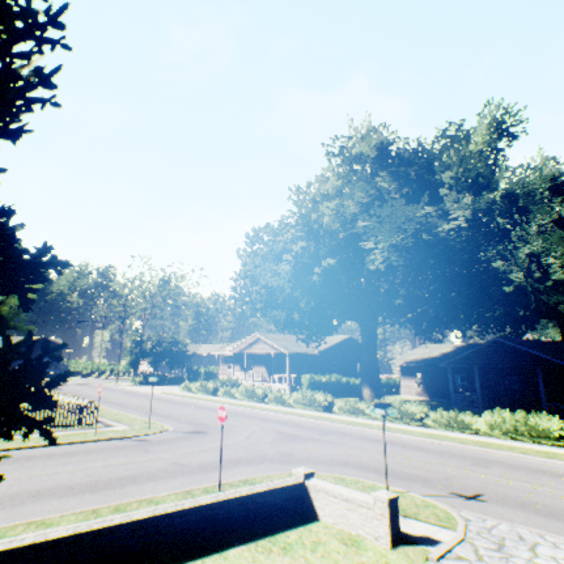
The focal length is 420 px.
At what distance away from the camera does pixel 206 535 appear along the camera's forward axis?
375 inches

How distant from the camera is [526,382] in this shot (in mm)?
38596

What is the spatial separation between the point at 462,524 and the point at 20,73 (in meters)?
13.8

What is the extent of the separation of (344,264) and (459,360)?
1467 centimetres

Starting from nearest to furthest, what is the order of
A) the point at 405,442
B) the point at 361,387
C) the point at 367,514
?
the point at 367,514 → the point at 405,442 → the point at 361,387

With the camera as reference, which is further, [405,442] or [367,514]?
[405,442]

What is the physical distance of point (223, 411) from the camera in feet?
42.8

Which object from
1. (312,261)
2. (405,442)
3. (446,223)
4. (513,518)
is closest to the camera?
(513,518)

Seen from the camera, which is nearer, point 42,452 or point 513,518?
point 513,518

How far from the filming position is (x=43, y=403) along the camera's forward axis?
556cm

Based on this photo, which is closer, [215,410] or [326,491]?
[326,491]

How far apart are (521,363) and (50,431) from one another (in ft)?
117

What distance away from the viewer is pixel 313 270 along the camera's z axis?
3093 cm

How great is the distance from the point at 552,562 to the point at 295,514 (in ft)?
17.5

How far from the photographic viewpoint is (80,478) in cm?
1371

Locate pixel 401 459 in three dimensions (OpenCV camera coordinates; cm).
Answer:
(469, 700, 1799)

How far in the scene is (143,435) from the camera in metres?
21.1

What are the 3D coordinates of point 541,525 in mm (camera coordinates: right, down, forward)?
(6293, 5875, 11434)

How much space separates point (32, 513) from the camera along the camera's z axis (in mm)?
10660

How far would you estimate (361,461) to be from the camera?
1750 cm

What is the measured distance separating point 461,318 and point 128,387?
3772 cm

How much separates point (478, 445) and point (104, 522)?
60.2 feet

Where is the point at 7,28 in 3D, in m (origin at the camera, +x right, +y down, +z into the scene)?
(-4.13, -3.81, 5.66)
